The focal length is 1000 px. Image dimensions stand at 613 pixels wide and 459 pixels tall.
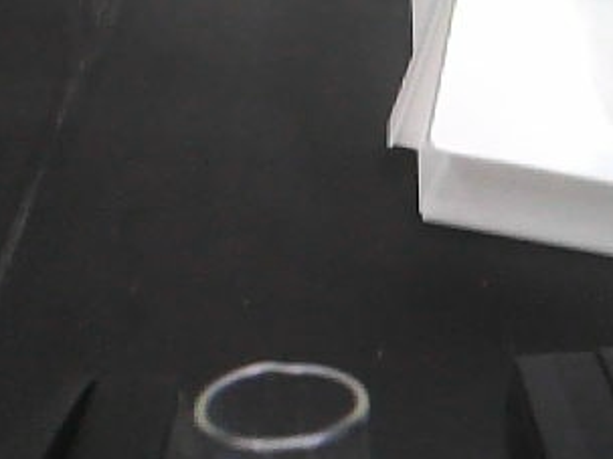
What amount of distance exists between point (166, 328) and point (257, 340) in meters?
0.03

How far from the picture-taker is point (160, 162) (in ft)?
1.20

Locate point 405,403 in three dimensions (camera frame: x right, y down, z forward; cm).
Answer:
(3.1, 5.4, 30.9)

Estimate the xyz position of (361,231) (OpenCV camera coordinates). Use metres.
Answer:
(0.020, 0.001, 0.360)

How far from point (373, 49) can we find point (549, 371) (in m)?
0.36

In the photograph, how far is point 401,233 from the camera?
36.4 centimetres

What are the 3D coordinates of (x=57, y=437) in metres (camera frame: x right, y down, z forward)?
(-0.023, 0.019, 0.094)

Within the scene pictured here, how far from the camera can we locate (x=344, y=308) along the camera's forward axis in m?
0.33

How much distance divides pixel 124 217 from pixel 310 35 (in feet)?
0.48

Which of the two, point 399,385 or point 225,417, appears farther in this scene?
point 399,385

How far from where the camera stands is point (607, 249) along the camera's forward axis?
1.223 ft

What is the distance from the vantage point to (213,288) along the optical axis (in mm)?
327

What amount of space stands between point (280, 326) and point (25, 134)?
0.12 meters

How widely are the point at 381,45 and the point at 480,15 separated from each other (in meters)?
0.14

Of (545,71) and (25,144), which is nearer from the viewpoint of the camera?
(25,144)

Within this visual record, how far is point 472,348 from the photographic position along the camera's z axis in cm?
33.0

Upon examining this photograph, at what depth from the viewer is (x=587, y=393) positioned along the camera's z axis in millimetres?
98

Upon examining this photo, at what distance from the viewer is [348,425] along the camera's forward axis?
102 millimetres

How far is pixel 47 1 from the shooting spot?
0.42 metres

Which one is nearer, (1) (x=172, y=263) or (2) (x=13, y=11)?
(1) (x=172, y=263)

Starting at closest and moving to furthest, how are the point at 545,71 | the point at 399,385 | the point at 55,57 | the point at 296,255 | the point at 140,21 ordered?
the point at 399,385, the point at 296,255, the point at 55,57, the point at 140,21, the point at 545,71

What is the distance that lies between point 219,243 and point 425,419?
0.09 m

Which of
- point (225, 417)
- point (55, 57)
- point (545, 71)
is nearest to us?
point (225, 417)
